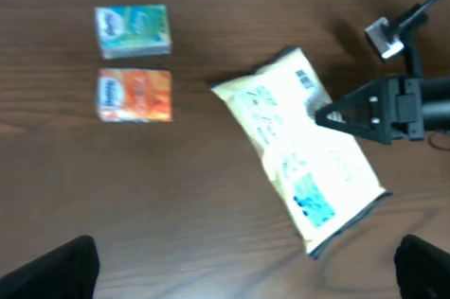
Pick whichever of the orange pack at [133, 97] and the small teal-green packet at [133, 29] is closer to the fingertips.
orange pack
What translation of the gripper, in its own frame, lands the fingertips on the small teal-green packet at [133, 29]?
12.1 cm to the left, 3.8 cm up and 28.4 cm forward
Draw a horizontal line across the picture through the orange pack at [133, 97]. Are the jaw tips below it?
yes
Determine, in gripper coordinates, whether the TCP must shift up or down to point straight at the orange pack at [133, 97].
down
